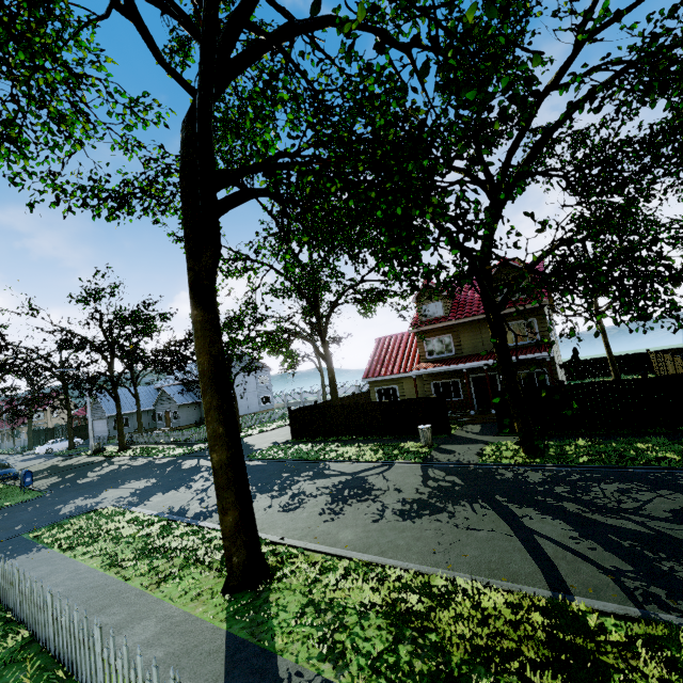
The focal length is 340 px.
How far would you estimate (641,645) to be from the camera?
4.44m

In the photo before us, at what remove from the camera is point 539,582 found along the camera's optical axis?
236 inches

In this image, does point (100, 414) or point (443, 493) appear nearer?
point (443, 493)

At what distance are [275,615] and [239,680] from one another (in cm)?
131

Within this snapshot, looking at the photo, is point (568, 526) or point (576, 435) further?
point (576, 435)

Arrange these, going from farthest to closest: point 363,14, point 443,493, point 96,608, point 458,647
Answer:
point 443,493
point 96,608
point 458,647
point 363,14

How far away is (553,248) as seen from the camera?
478 inches

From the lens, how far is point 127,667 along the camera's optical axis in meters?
4.20

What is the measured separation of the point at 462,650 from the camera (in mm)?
4707

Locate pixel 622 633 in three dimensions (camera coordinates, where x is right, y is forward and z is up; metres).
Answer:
(3.78, 4.59, -3.92)

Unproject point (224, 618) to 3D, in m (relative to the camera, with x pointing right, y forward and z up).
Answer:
(-2.09, 6.11, -4.95)

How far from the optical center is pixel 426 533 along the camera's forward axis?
8297 mm

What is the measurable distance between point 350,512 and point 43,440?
6605cm

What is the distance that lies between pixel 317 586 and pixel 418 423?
13217mm

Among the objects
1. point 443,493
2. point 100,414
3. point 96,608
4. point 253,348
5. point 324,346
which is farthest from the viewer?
point 100,414

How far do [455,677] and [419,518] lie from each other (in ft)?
16.0

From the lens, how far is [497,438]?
52.1 ft

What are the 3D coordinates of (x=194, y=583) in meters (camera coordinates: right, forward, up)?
(-3.20, 7.45, -5.27)

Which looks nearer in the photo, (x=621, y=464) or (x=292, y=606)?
(x=292, y=606)

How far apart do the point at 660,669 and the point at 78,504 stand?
20196mm

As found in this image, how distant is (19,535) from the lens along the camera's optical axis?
499 inches

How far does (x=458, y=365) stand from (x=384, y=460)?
8.27 meters

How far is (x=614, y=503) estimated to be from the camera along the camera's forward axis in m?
8.35
